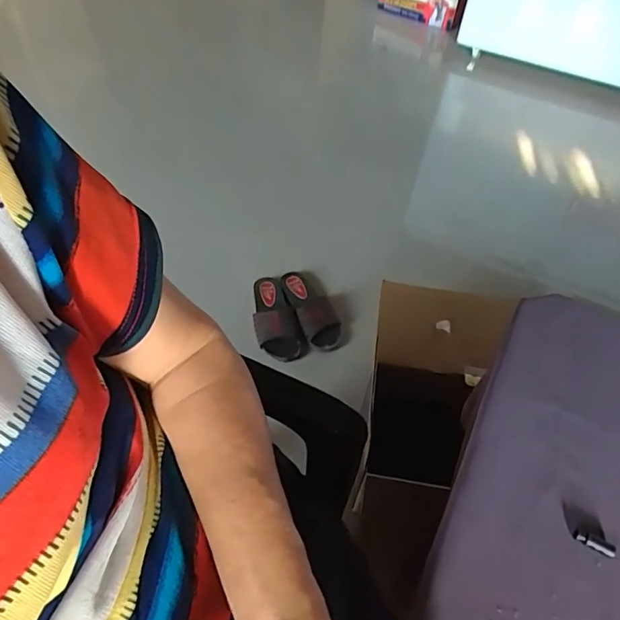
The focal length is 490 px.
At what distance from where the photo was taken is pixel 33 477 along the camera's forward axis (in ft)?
0.64

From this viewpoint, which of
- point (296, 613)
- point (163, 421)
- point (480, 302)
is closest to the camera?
point (296, 613)

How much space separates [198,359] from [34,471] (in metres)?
0.14

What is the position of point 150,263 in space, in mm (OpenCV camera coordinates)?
(-97, -28, 297)

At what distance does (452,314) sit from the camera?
34.76 inches

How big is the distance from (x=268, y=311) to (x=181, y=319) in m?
0.74

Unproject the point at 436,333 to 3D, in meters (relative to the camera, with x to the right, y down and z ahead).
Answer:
(0.233, 0.044, 0.896)

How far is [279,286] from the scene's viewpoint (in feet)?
3.84

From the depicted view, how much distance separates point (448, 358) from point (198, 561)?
0.66 meters

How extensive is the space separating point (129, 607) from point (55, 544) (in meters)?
0.08

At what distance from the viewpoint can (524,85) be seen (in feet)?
6.90

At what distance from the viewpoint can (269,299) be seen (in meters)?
1.12

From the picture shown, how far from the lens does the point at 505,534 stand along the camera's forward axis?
0.34 metres

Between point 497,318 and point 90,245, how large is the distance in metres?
0.73

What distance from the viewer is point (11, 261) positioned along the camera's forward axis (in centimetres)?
20.8

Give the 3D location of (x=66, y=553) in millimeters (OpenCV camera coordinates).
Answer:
(-109, 109, 219)

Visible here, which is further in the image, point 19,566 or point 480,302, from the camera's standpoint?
point 480,302

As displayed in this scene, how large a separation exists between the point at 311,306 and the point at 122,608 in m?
0.89

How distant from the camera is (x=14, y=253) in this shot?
208mm

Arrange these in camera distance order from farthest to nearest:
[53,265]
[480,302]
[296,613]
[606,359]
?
[480,302], [606,359], [296,613], [53,265]

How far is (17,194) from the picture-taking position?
199 mm

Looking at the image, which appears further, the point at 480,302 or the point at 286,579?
the point at 480,302

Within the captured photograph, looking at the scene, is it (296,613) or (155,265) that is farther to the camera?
(155,265)
